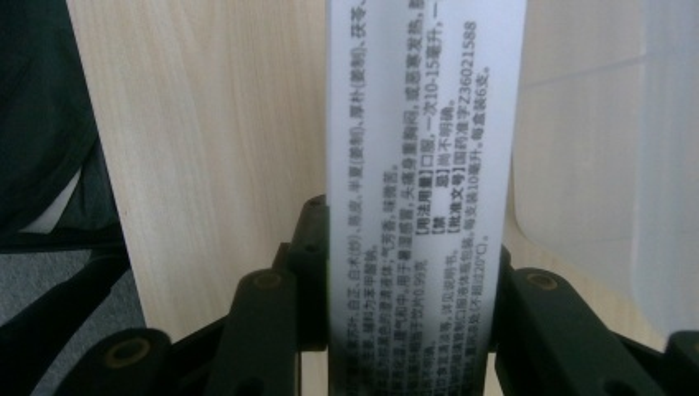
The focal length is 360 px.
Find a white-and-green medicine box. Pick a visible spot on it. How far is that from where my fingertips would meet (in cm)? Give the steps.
Where the fingertips would meet: at (377, 218), depth: about 11.2 cm
White-and-green medicine box: at (424, 165), depth: about 6.0 cm
Ahead = object depth - fingertip depth = 6.0 - 11.2 = -5.2 cm
Right of the fingertips: about 0.4 cm
Down from the fingertips: about -1.2 cm
Distance = sqrt(ahead^2 + right^2 + down^2) = sqrt((-5.2)^2 + 0.4^2 + (-1.2)^2) = 5.4 cm
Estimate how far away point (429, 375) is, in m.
0.070
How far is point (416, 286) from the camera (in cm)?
6.5
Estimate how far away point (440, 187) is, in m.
0.061
